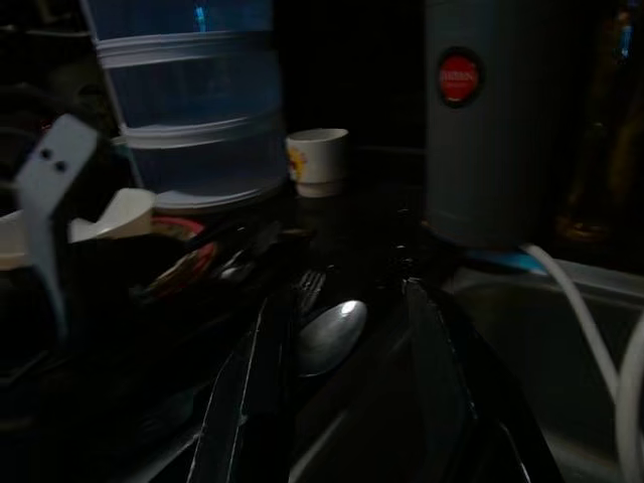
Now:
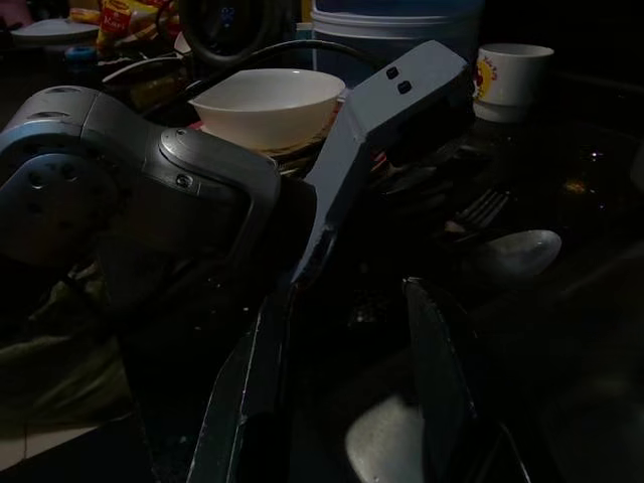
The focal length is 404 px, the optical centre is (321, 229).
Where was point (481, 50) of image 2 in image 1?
[287, 140]
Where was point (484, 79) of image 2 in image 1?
[298, 164]
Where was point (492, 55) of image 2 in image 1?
[297, 143]
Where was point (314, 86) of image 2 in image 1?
[127, 204]
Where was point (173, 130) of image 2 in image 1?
out of view
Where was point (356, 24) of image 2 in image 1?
[167, 135]
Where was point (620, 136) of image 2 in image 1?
[419, 190]
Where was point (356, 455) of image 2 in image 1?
out of view
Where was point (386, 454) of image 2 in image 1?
out of view
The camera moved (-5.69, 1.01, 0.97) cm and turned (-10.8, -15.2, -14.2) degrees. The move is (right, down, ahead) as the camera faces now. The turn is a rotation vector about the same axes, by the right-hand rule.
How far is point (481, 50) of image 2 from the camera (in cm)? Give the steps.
In image 1: (287, 140)
Lens distortion: small
Corrected for the turn = (287, 140) rotated by (10.8, 15.2, 14.2) degrees = (431, 61)
Parallax in x = 431 - 481 = -50 px
Pixels from centre = 431 - 321 = 110 px
Depth = (focal length * move right - pixels from centre * move ahead) / parallax = (404 * (-5.69) - 110 * 0.97) / (-50) = (-2298.76 - 106.7) / (-50) = -2405.46 / (-50) = 48.1 cm
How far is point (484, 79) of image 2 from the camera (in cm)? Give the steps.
In image 1: (298, 164)
Lens distortion: small
Corrected for the turn = (298, 164) rotated by (10.8, 15.2, 14.2) degrees = (435, 90)
Parallax in x = 435 - 484 = -49 px
Pixels from centre = 435 - 321 = 114 px
Depth = (focal length * move right - pixels from centre * move ahead) / parallax = (404 * (-5.69) - 114 * 0.97) / (-49) = (-2298.76 - 110.58) / (-49) = -2409.34 / (-49) = 49.2 cm
